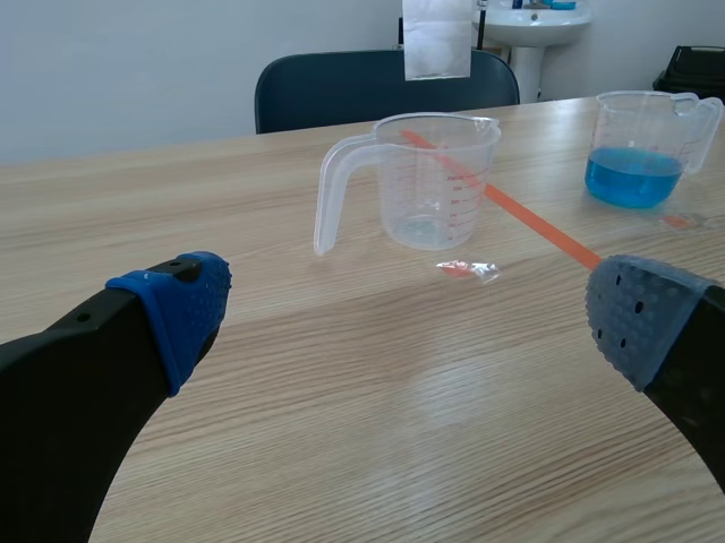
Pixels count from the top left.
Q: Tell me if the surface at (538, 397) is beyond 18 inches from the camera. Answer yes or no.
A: No.
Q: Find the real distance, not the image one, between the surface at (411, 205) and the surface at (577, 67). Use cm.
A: ~253.2 centimetres.
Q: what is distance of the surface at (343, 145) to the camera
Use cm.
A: ~30.3 centimetres.
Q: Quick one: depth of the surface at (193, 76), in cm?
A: ~105.0 centimetres.
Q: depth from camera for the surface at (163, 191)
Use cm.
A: ~46.2 centimetres.
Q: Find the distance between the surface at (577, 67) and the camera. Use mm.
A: ~2342 millimetres.
